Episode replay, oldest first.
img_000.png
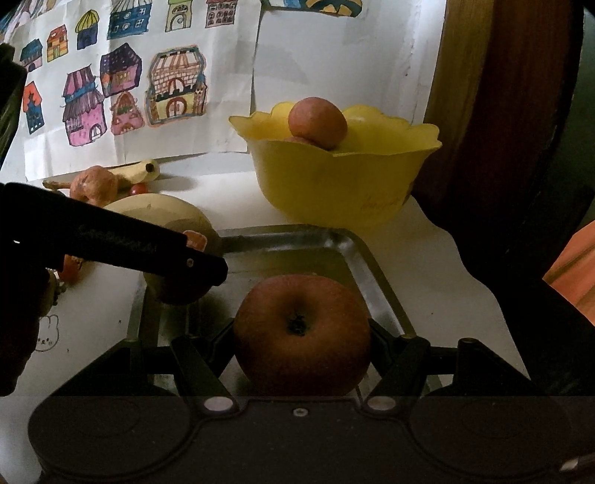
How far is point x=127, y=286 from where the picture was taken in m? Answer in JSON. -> {"result_m": 0.216}
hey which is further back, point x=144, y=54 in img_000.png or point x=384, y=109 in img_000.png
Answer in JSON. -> {"result": "point x=384, y=109 in img_000.png"}
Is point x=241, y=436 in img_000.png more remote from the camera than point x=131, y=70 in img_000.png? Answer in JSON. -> {"result": false}
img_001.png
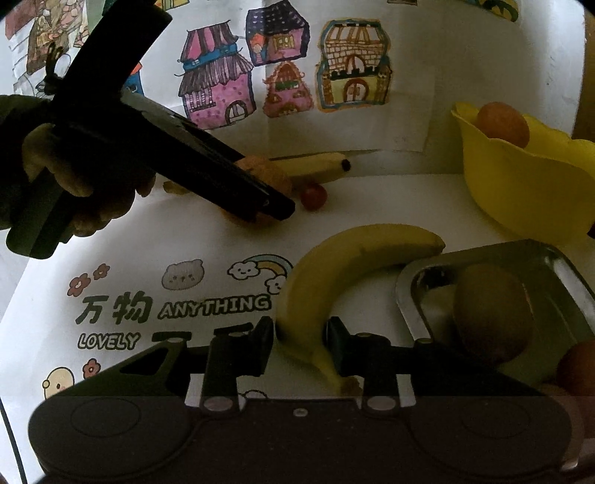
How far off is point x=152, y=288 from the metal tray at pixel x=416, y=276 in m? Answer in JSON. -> {"result_m": 0.210}
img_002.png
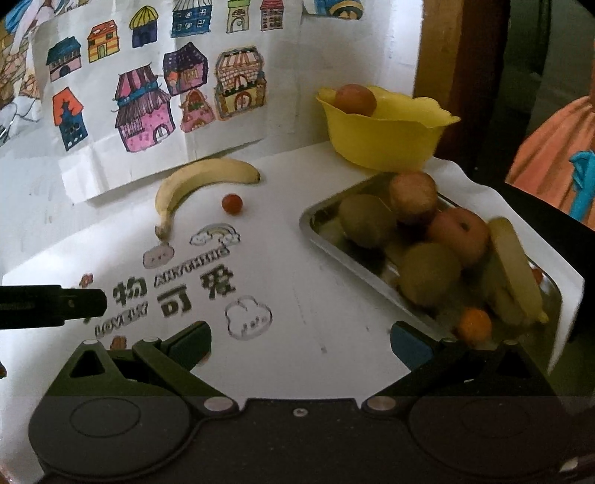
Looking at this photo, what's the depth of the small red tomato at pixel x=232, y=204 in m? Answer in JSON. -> {"result_m": 0.322}
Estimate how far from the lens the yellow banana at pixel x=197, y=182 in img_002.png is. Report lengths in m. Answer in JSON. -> {"result_m": 0.361}
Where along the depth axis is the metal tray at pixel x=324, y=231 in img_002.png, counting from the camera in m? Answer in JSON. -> {"result_m": 0.310}
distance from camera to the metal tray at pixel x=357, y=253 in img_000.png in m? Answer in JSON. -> {"result_m": 0.251}
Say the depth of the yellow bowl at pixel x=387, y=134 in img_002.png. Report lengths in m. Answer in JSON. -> {"result_m": 0.315}
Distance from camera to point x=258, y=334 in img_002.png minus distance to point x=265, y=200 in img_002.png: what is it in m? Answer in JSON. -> {"result_m": -0.126}
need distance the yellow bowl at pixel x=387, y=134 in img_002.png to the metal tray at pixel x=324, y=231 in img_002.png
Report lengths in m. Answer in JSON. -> {"result_m": 0.150}
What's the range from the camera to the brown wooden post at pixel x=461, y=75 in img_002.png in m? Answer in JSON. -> {"result_m": 0.364}
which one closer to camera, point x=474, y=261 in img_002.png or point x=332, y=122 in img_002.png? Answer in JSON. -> {"result": "point x=474, y=261 in img_002.png"}
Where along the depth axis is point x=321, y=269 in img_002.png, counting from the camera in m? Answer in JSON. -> {"result_m": 0.274}
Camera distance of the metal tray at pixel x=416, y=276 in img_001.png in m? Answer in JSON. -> {"result_m": 0.187}
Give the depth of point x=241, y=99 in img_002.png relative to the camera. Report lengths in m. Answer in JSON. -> {"result_m": 0.348}
